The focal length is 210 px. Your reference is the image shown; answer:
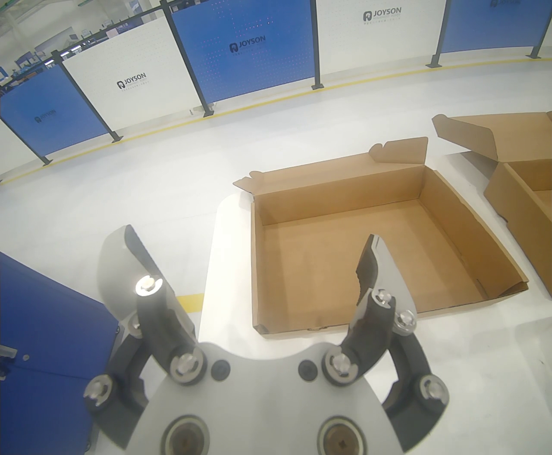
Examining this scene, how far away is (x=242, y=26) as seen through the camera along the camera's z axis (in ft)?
7.322

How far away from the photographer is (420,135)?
66.59 inches

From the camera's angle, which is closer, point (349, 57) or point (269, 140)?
point (269, 140)

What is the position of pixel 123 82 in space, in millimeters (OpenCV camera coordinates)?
(-1943, -1962, 2644)

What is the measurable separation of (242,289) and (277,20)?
3.071 metres

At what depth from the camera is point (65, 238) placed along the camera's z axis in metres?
1.887

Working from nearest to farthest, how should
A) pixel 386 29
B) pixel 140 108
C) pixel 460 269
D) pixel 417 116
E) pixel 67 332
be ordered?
1. pixel 460 269
2. pixel 67 332
3. pixel 417 116
4. pixel 386 29
5. pixel 140 108

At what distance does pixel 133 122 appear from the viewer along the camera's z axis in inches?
121.82

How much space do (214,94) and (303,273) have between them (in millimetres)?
3295

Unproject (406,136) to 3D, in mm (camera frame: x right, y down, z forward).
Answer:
(1191, -786, 1729)

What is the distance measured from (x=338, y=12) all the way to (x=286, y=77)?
34.59 inches

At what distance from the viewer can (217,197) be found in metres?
1.777

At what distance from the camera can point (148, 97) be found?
9.285ft

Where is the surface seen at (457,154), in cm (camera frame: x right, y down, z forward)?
(42.6, -16.3, 44.0)

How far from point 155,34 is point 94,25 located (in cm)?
86.6

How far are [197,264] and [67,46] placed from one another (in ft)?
11.332

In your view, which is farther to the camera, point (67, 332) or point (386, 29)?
point (386, 29)

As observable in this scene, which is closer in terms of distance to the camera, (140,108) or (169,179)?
(169,179)

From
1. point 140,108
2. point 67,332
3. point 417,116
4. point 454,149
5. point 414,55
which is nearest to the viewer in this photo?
point 454,149

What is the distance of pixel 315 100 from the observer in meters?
2.564

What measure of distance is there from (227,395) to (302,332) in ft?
0.807

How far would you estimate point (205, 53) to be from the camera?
2445 millimetres

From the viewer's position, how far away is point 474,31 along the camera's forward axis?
7.098ft
